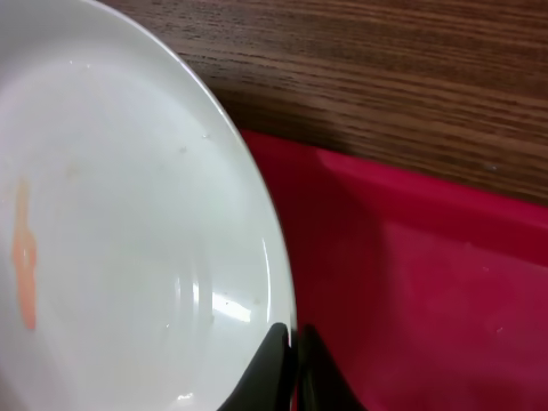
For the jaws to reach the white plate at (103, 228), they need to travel 0.069 m left, 0.007 m up and 0.046 m forward.
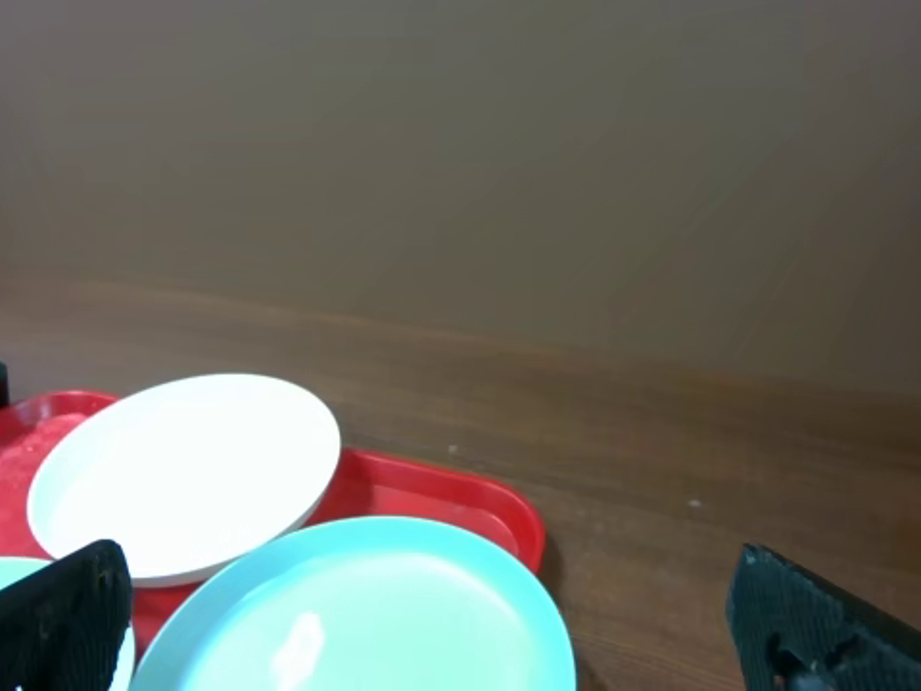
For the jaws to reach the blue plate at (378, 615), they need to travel 0.026 m left, 0.177 m down and 0.150 m forward.
